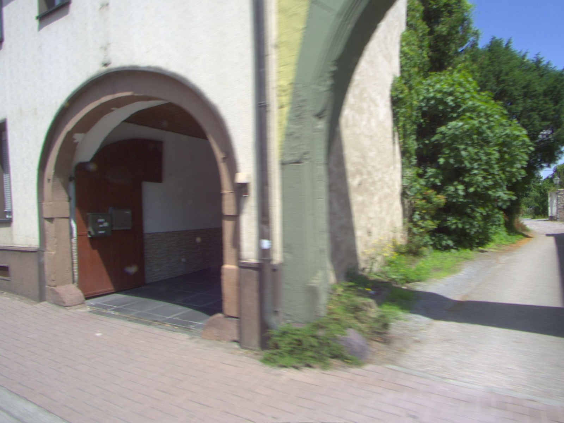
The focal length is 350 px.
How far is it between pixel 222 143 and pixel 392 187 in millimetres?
4930

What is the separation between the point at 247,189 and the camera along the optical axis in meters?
3.57

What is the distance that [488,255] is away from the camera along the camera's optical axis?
29.4 feet

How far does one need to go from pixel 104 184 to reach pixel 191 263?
2693 mm

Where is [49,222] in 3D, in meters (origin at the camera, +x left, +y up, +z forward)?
(3.81, -0.17, 5.97)

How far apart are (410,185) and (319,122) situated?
21.2 ft

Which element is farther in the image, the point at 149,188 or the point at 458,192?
the point at 458,192

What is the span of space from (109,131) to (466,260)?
7.95m

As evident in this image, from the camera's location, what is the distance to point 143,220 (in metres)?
7.43

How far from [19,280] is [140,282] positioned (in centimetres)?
190

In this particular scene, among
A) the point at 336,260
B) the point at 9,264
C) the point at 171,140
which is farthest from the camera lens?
the point at 171,140

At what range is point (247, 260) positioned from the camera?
363 centimetres

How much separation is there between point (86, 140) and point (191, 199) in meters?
2.81

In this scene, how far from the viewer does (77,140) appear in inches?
228

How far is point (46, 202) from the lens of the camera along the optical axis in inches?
233

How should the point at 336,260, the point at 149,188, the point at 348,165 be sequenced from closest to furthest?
the point at 336,260, the point at 348,165, the point at 149,188

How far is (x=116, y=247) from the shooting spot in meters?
6.71

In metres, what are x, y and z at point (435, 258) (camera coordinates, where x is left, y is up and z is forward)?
(-3.61, -1.07, 7.89)

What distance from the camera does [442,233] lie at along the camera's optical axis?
10.7m

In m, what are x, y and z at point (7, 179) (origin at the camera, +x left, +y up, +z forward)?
(5.33, 0.60, 7.14)

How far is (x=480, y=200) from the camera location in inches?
376

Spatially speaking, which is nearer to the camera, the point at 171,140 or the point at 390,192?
the point at 390,192
